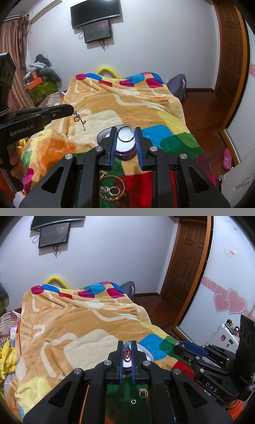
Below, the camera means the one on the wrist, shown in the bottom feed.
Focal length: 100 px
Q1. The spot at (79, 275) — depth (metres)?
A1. approximately 1.137 metres

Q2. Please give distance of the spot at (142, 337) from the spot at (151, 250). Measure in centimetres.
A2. approximately 171.7 centimetres

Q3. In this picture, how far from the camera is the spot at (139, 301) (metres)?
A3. approximately 1.854 metres

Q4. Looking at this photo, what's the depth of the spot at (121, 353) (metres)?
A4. approximately 0.092 metres

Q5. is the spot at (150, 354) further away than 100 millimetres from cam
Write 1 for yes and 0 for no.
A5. 1

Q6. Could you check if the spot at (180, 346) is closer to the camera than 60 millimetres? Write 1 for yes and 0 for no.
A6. 0

